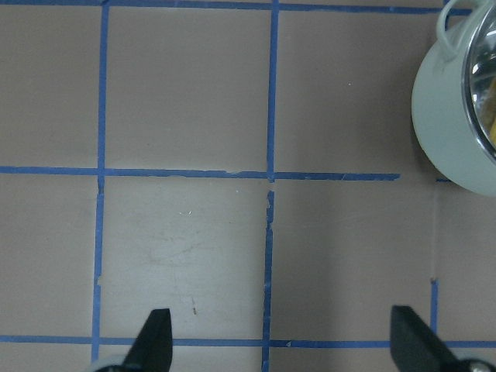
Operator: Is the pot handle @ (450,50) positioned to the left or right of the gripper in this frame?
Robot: right
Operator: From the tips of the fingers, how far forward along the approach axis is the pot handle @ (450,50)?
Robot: 25.4 cm more.
